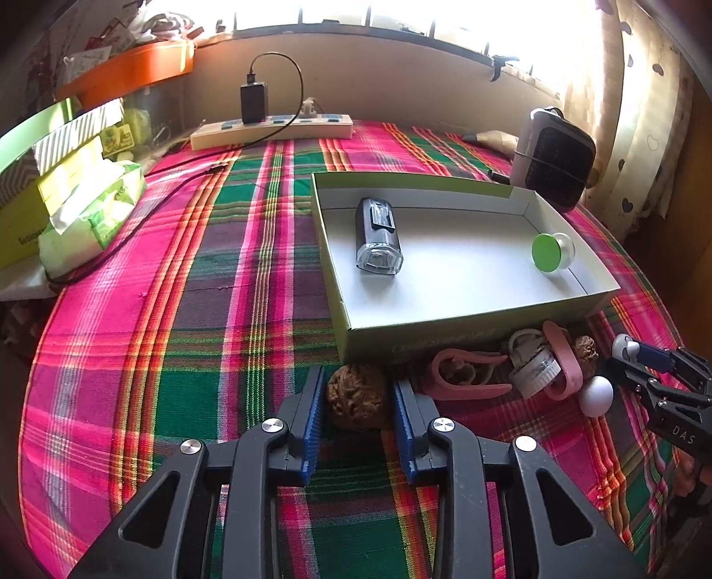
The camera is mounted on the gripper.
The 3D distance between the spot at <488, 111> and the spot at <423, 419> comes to 0.70 m.
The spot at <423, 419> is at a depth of 0.08 m.
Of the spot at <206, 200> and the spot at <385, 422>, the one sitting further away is the spot at <206, 200>.
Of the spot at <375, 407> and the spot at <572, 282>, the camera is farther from the spot at <572, 282>.
